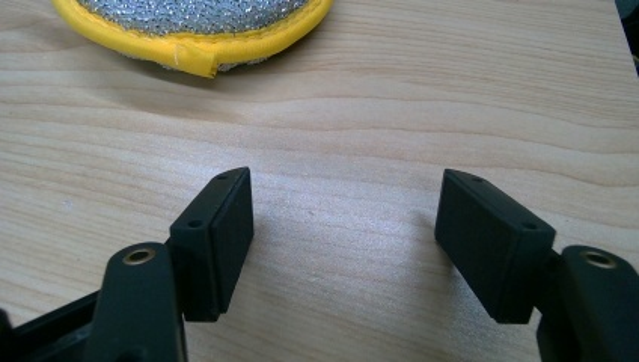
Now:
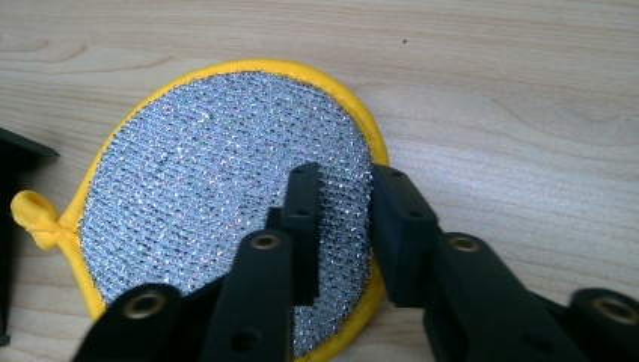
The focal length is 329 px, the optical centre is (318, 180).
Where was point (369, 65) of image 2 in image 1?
out of view
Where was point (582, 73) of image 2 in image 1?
out of view
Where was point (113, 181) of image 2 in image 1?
out of view
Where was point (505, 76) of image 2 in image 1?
out of view
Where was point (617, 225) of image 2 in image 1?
[468, 16]
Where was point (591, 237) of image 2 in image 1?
[454, 21]
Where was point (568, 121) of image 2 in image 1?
out of view
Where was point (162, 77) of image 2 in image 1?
out of view
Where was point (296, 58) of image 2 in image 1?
out of view
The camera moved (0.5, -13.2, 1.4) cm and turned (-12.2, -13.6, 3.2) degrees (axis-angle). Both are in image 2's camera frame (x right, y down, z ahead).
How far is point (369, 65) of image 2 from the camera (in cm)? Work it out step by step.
Same point in image 1: out of view, so can't triangulate
Depth ≈ 14.5 cm
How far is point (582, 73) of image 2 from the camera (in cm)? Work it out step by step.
Same point in image 1: out of view, so can't triangulate
Depth ≈ 12.3 cm
